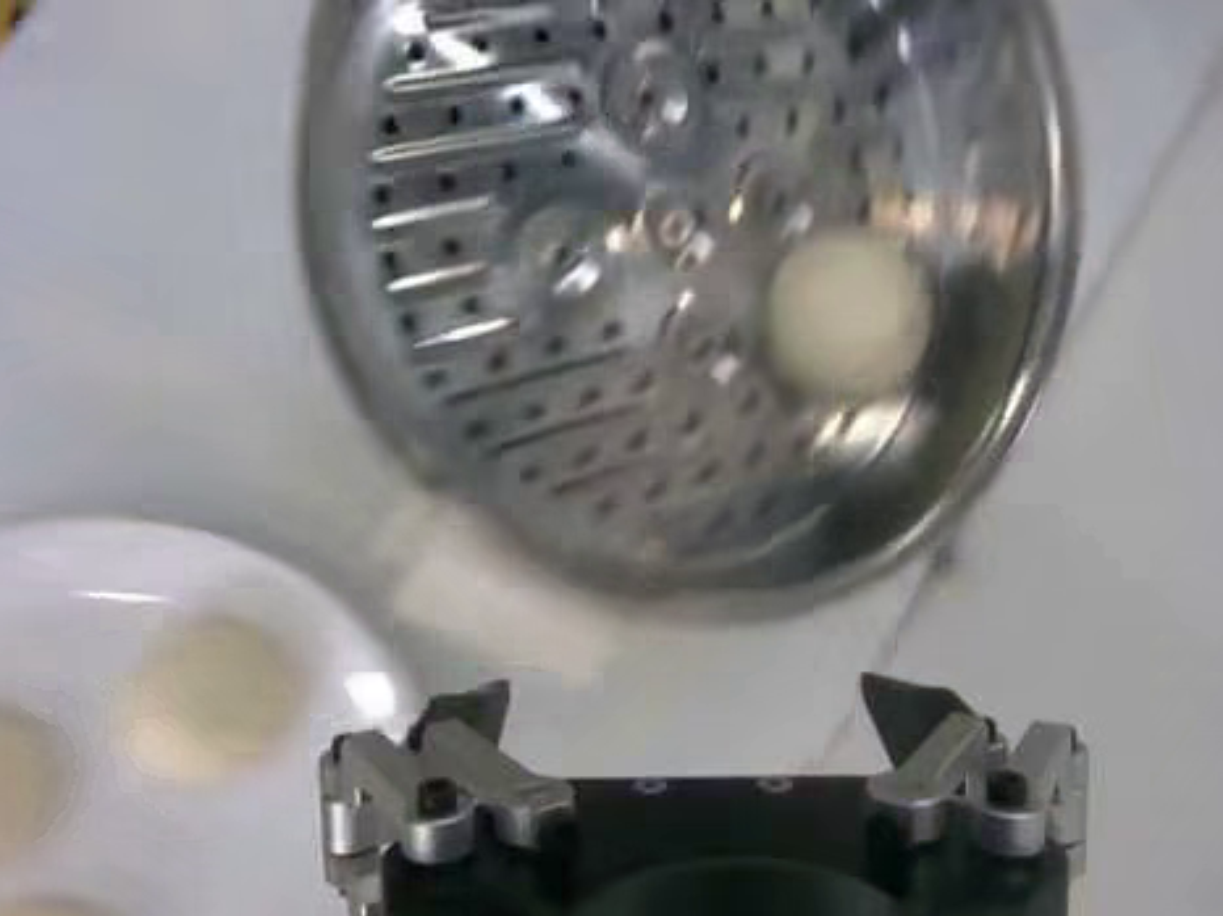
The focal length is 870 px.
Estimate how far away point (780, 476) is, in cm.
38.9
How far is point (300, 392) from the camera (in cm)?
45.0
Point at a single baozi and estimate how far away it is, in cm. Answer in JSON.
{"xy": [849, 303], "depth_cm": 35.7}
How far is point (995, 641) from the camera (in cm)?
64.1
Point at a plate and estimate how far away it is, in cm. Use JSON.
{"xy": [95, 591], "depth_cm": 41.2}
